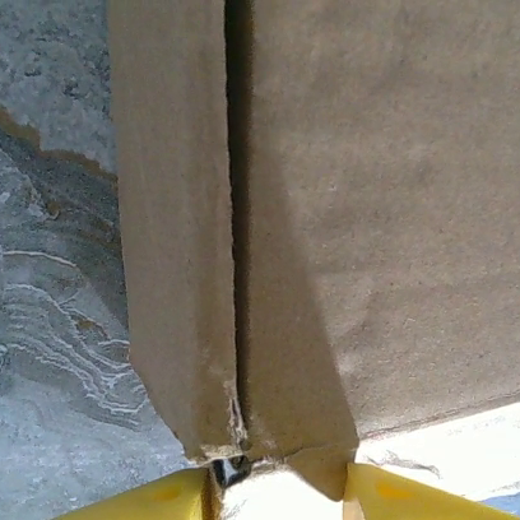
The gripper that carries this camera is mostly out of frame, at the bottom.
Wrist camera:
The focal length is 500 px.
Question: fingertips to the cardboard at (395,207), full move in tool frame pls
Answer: right: 1.9 centimetres, up: 5.2 centimetres, forward: 1.0 centimetres

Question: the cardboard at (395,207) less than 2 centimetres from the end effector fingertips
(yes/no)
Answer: no

